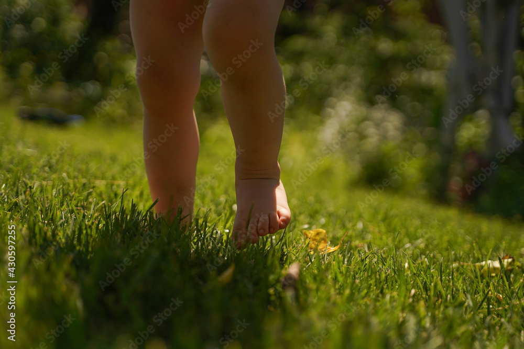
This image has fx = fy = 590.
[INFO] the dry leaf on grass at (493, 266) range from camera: 28.0 inches
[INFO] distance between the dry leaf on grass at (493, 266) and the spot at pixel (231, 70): 15.4 inches
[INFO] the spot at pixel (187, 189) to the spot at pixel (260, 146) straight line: 5.3 inches
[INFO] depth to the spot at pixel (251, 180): 26.9 inches
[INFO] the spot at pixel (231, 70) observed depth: 24.8 inches
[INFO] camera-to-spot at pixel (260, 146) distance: 26.0 inches
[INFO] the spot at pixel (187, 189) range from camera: 29.3 inches
